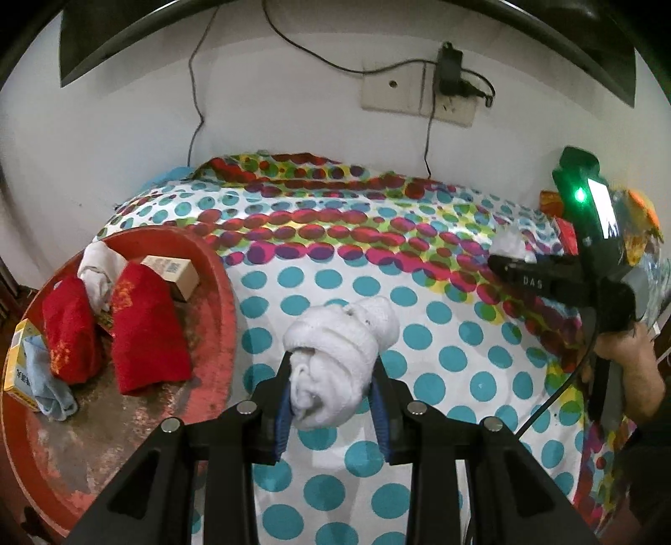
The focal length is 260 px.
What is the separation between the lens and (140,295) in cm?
14.7

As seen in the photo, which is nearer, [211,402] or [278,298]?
[211,402]

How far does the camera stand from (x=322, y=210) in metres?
0.312

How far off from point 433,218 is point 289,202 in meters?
0.192

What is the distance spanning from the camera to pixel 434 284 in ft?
0.758

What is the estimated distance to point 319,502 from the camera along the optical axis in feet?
0.367

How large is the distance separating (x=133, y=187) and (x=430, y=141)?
0.584 metres

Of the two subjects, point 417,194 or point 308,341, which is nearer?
point 308,341

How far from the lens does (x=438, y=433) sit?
60mm

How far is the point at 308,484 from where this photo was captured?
0.394ft

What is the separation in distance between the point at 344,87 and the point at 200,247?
0.948 feet

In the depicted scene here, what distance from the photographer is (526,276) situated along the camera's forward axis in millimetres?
164

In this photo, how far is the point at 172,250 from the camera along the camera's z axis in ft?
0.779

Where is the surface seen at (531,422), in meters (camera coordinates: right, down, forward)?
(0.155, 0.104, 0.134)

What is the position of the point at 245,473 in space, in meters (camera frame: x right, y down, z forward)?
(-0.021, 0.044, 0.047)

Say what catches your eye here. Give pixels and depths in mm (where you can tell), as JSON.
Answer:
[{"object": "rolled white sock", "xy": [340, 361], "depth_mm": 94}, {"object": "round red tray", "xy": [218, 294]}]

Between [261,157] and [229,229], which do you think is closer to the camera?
[229,229]

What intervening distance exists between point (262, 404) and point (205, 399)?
10.8 cm
